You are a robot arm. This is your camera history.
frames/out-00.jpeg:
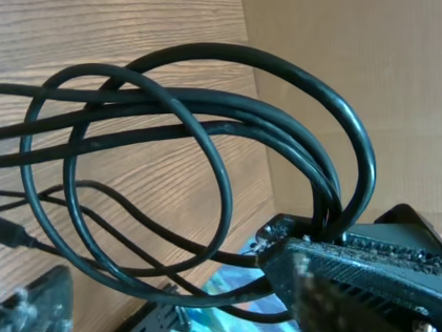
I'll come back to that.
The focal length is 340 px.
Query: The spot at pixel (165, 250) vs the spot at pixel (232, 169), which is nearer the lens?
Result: the spot at pixel (165, 250)
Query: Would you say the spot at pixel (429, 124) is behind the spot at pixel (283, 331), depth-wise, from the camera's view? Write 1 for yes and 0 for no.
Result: 0
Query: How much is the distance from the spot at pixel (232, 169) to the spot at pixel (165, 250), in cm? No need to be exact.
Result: approx. 24 centimeters
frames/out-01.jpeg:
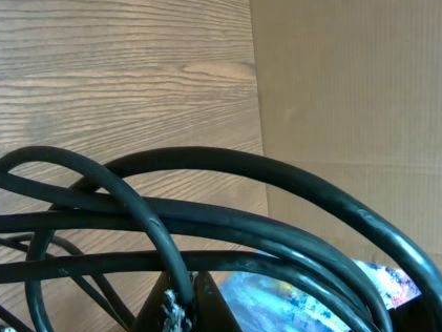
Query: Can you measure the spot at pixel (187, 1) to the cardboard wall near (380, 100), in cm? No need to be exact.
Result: approx. 39 centimeters
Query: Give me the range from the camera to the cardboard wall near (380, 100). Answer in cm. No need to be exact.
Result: approx. 65 centimeters
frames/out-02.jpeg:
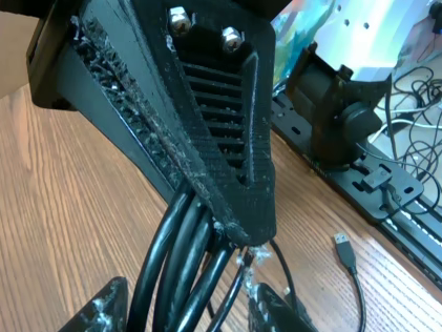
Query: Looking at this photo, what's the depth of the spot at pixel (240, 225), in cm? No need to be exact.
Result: approx. 9 centimeters
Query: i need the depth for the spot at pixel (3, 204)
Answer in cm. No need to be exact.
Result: approx. 53 centimeters
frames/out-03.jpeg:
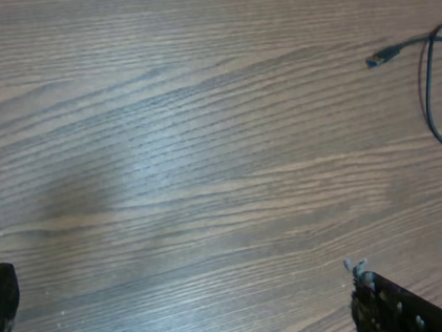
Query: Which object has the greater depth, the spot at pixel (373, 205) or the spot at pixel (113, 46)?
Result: the spot at pixel (373, 205)
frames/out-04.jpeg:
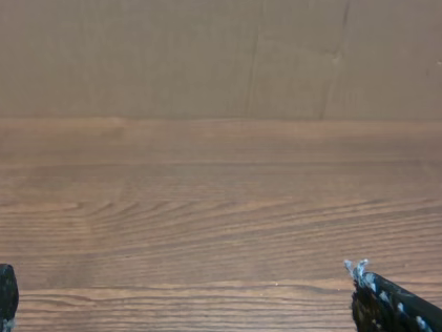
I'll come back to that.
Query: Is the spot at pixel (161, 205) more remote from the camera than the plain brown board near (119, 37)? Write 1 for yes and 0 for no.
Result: 0
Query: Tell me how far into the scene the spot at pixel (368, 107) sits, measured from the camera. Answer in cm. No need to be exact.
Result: approx. 67 centimeters
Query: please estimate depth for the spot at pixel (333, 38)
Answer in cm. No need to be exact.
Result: approx. 59 centimeters
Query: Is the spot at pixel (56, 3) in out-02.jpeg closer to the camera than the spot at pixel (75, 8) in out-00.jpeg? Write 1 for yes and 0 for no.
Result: 1
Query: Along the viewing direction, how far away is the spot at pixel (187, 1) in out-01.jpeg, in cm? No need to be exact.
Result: approx. 56 centimeters
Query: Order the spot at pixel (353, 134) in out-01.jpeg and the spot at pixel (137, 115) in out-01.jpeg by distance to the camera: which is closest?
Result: the spot at pixel (137, 115) in out-01.jpeg
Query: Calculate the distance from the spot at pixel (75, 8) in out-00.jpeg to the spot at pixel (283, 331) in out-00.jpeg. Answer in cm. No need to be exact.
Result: approx. 96 centimeters
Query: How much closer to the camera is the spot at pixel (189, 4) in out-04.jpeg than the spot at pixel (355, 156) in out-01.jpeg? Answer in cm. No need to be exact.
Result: 17 centimeters
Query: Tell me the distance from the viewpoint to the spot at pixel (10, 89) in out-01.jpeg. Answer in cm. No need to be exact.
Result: approx. 34 centimeters
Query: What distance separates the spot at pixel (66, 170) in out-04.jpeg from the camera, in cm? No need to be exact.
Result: approx. 44 centimeters
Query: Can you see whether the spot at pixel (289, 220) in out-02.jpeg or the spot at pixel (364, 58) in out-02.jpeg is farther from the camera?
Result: the spot at pixel (289, 220) in out-02.jpeg
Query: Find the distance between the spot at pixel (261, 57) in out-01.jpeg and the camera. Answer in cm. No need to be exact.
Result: approx. 75 centimeters
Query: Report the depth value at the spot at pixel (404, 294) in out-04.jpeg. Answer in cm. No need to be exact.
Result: approx. 8 centimeters
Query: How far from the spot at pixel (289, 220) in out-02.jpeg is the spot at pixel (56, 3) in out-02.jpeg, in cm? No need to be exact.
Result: approx. 37 centimeters
